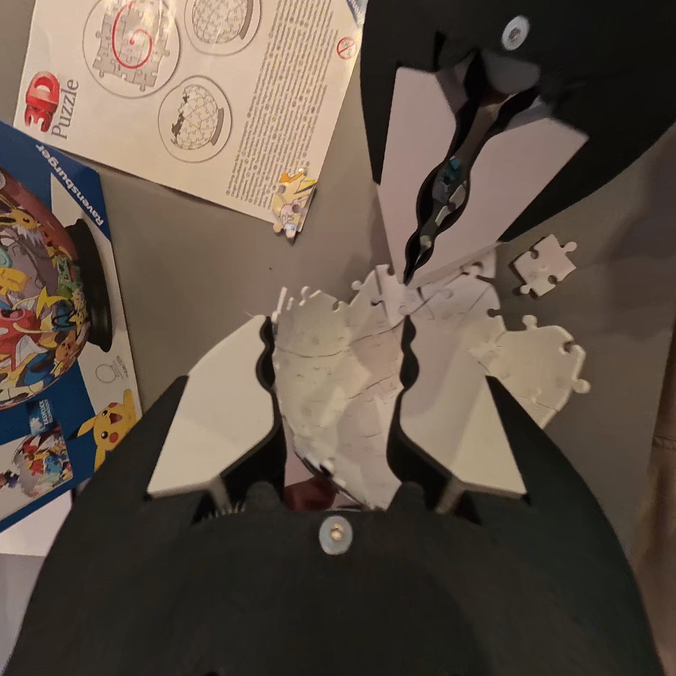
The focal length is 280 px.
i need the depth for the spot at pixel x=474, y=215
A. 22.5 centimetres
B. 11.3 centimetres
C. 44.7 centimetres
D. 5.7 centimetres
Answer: B.
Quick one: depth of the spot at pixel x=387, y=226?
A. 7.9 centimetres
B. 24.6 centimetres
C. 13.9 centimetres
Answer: C.
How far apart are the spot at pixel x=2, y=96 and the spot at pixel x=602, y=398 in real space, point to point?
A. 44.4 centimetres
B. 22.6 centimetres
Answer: A.
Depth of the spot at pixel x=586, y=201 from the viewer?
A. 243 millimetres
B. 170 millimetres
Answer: B.
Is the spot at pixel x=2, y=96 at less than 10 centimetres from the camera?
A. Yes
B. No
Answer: B.
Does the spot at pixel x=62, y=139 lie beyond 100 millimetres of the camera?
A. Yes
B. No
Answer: A.
